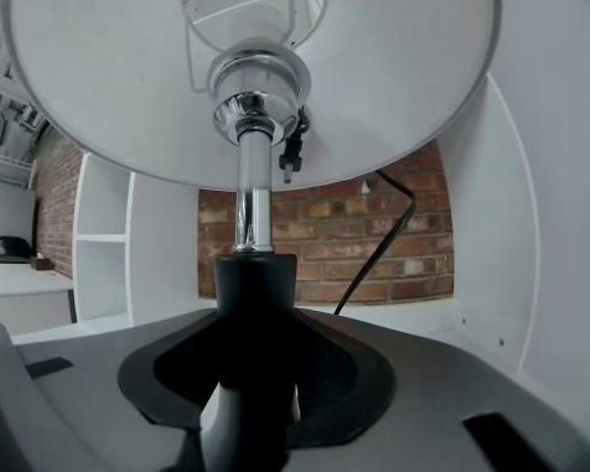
the spot at 237,97 or the spot at 115,288 in front: spot at 237,97
the spot at 169,202/the spot at 141,314 farther from lens: spot at 169,202
camera proximity the spot at 430,232 vs the spot at 217,206: spot at 430,232
the spot at 347,203 range from camera (millimetres): 514
the spot at 169,202 to the spot at 237,97 straight line (millimetres): 403
